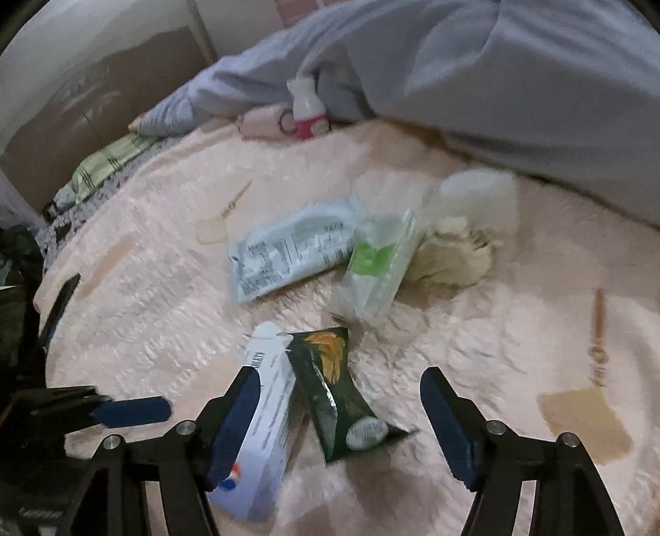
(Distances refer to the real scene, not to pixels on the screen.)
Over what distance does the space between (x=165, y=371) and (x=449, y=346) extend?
8.34 inches

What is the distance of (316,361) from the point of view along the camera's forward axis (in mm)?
131

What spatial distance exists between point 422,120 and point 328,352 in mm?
232

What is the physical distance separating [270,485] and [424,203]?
0.232 metres

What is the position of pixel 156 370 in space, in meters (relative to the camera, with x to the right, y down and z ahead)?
(-0.148, 0.082, 0.189)

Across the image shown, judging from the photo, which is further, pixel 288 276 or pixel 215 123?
pixel 215 123

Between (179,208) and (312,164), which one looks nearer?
(312,164)

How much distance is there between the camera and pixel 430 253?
0.150 meters

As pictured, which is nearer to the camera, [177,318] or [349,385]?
[349,385]

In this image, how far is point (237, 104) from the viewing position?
0.495m

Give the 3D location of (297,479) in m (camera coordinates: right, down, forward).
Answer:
(-0.017, 0.106, 0.111)

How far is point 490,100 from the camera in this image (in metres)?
0.149

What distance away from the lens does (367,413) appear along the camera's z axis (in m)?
0.116

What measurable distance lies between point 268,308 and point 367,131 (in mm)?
234

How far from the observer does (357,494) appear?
0.098 meters

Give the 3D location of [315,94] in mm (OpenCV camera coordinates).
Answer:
(-22, -243, 333)

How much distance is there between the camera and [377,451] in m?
0.113

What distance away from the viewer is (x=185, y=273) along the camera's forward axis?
267 millimetres

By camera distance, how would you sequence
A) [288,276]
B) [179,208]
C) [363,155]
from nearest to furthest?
[288,276] < [363,155] < [179,208]

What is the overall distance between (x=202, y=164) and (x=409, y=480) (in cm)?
54.0

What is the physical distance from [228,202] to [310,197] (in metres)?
0.120

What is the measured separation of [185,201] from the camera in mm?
378

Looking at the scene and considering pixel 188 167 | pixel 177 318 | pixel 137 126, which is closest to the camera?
pixel 177 318
